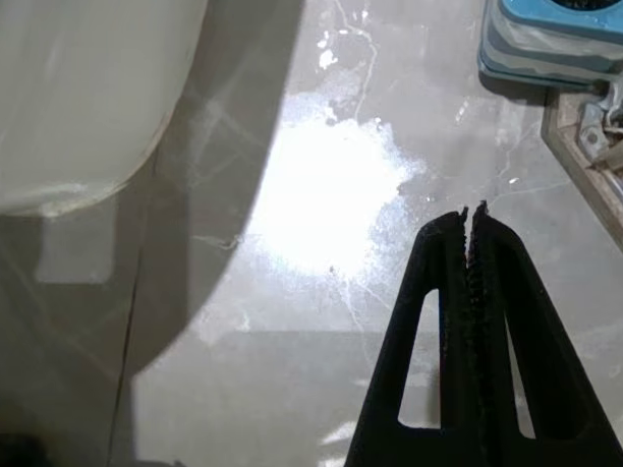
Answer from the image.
camera range to the surface at column 564, row 124 ... 0.52 m
Distance (the surface at column 217, row 240, the surface at column 92, row 267) ... 0.12 m
real distance the surface at column 564, row 124 to the surface at column 294, row 424 ... 0.35 m
